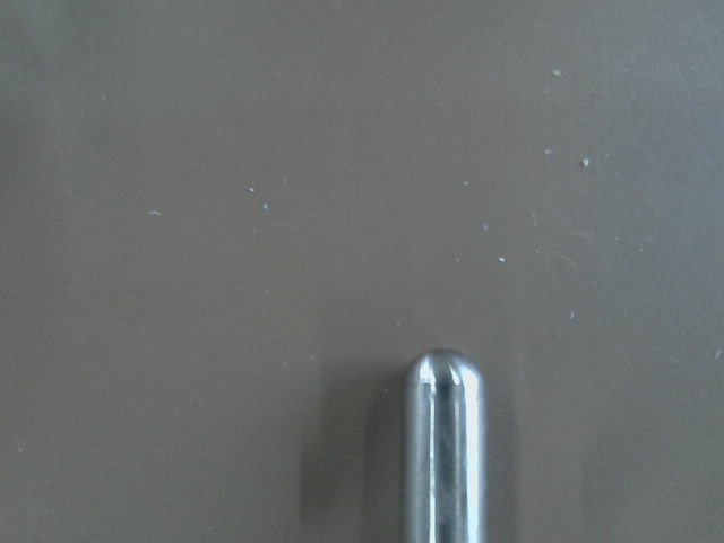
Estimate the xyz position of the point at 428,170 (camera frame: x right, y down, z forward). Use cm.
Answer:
(2.1, -3.3, 16.8)

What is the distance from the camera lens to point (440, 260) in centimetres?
16.6

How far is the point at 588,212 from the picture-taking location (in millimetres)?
167

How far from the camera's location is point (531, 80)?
0.556ft

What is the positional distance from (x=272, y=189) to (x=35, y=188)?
0.08m

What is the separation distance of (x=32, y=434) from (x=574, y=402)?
168mm

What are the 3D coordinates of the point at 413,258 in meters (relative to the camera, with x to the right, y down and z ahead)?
(0.016, -0.005, 0.166)

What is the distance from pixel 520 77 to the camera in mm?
169

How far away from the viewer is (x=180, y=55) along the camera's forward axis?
17.0 cm

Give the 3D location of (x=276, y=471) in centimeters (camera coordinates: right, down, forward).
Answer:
(-2.6, 6.0, 16.2)

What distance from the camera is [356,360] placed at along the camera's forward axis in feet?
0.54

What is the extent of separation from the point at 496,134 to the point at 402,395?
0.09 meters

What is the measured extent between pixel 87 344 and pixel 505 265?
133 millimetres

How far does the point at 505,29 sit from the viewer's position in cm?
17.1

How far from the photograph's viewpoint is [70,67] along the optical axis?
0.17m

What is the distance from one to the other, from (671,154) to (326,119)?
111 millimetres

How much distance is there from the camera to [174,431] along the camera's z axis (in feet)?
0.53

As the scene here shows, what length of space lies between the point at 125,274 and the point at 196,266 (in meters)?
0.02
